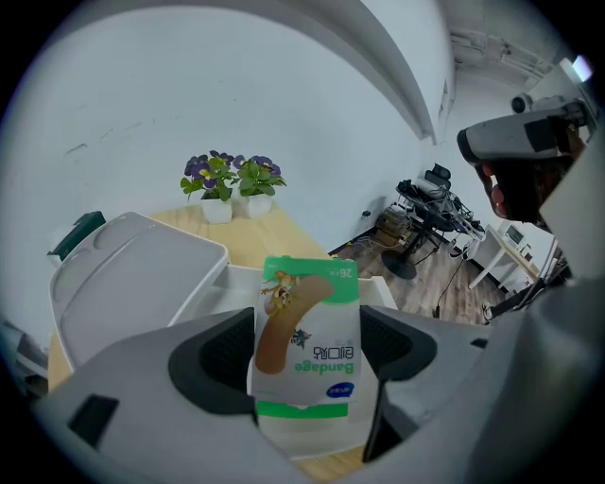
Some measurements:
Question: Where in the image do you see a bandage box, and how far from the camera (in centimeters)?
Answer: (307, 318), 9.2 cm

